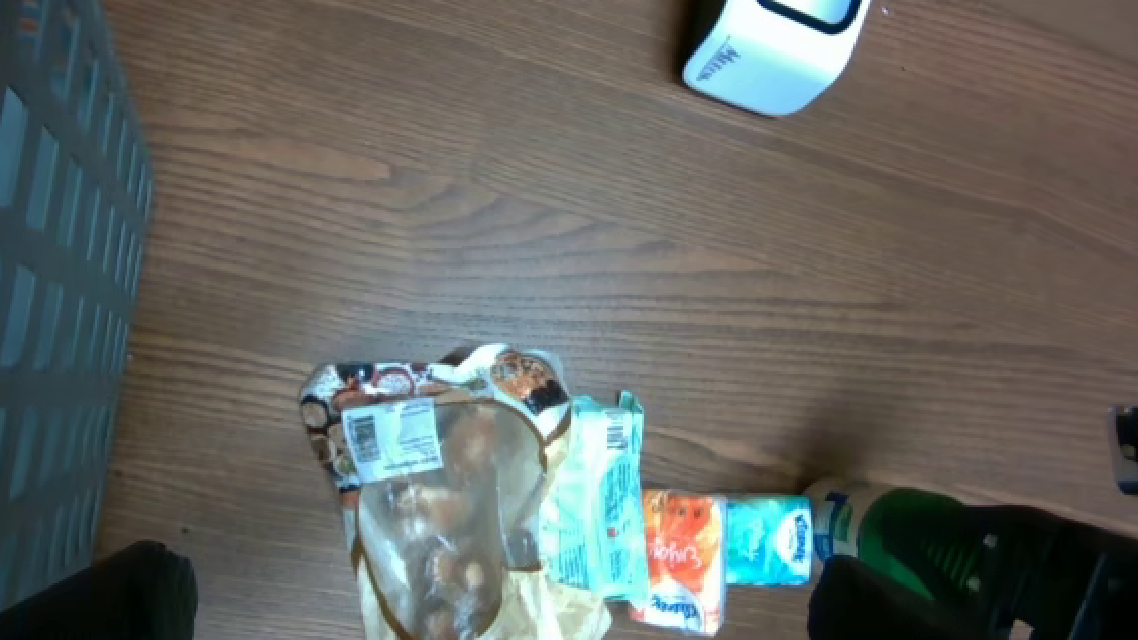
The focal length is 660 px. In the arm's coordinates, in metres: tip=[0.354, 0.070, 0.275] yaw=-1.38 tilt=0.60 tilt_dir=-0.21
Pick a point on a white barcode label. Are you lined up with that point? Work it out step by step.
White barcode label: pixel (394, 443)
Where the gripper would land if lowered straight down: (366, 459)
Gap right in the image ≈ 0.013 m
Gap up in the image ≈ 0.009 m
Image right, in the arm's axes = (cos(yaw), sin(yaw)) = (cos(-1.38), sin(-1.38)) = (0.190, -0.982)
Image up, in the arm's axes = (-sin(yaw), cos(yaw)) = (0.982, 0.190)
Move = gap right * image right + gap up * image up = 0.013 * (0.190, -0.982) + 0.009 * (0.982, 0.190) = (0.011, -0.011) m
Target = tip + move = (0.354, 0.070) + (0.011, -0.011) = (0.365, 0.059) m
Distance to move = sqrt(0.011^2 + (-0.011)^2) = 0.016 m
Lined up (within 0.02 m)? 0.016 < 0.02, so yes
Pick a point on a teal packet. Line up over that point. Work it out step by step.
Teal packet: pixel (769, 519)
Where the gripper would land if lowered straight down: (366, 459)
Gap right in the image ≈ 0.243 m
Gap up in the image ≈ -0.040 m
Image right, in the arm's axes = (cos(yaw), sin(yaw)) = (cos(-1.38), sin(-1.38)) = (0.190, -0.982)
Image up, in the arm's axes = (-sin(yaw), cos(yaw)) = (0.982, 0.190)
Move = gap right * image right + gap up * image up = 0.243 * (0.190, -0.982) + (-0.040) * (0.982, 0.190) = (0.007, -0.246) m
Target = tip + move = (0.354, 0.070) + (0.007, -0.246) = (0.361, -0.176) m
Distance to move = sqrt(0.007^2 + (-0.246)^2) = 0.246 m
Lined up already (within 0.02 m)? 0.246 >= 0.02, so no
